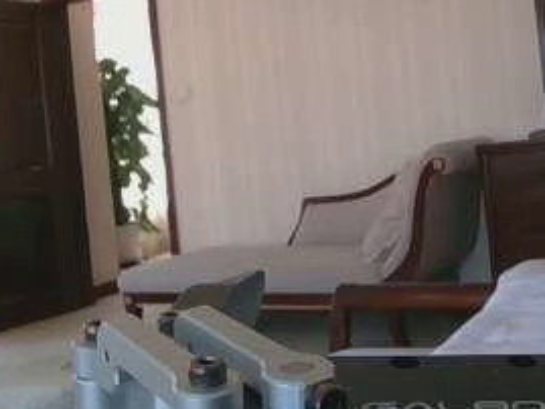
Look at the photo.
[request] Find the distance between the surface at x=51, y=401 and the camera. Give it in m.
[reply] 3.56 m
[request] For the log: distance between the surface at x=43, y=288 and the surface at x=51, y=401 in m?
[reply] 1.80 m
[request] I want to know how far the surface at x=106, y=256 is from the camera. Give it in m.
[reply] 5.61 m
[request] what is distance between the surface at x=274, y=51 and the surface at x=106, y=256
Give it in m.
[reply] 1.99 m
[request] Tell me: the surface at x=59, y=150 or the surface at x=274, y=51, which is nearer the camera?
[reply] The surface at x=274, y=51
